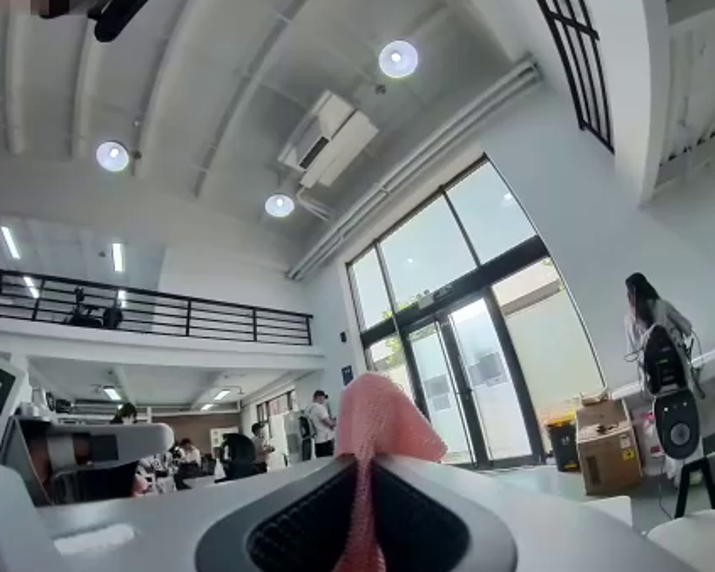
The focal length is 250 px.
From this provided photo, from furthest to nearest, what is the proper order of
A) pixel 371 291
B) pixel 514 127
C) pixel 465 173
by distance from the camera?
pixel 371 291, pixel 465 173, pixel 514 127

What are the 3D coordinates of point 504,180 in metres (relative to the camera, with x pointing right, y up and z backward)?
(1.937, 1.477, -3.122)

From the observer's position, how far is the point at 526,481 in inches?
73.18

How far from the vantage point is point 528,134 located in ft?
9.52

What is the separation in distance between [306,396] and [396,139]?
5.54 metres

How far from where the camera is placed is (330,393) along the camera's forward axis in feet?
15.50

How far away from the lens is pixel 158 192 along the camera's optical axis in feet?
14.88

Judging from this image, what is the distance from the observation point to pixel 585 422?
5.209 feet

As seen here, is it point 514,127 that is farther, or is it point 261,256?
point 261,256

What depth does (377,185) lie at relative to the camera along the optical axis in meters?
4.24

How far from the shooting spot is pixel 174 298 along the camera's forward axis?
397.9cm

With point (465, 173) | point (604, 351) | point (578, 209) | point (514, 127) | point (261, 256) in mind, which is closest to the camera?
point (604, 351)

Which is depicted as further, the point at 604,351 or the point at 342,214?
the point at 342,214

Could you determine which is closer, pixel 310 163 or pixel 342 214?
pixel 310 163

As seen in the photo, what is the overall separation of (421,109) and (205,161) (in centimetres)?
397.9

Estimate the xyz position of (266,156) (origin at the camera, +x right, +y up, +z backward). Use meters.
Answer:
(-1.672, 2.428, -4.523)

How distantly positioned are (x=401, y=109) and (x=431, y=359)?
164.97 inches

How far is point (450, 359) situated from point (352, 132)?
3.69 m

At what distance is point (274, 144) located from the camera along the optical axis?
4.37 metres

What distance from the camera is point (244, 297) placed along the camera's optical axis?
193.97 inches

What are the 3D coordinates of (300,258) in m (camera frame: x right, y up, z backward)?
(-1.390, 0.693, -6.231)

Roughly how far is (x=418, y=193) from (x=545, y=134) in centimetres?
207.7

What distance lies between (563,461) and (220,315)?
551.3cm
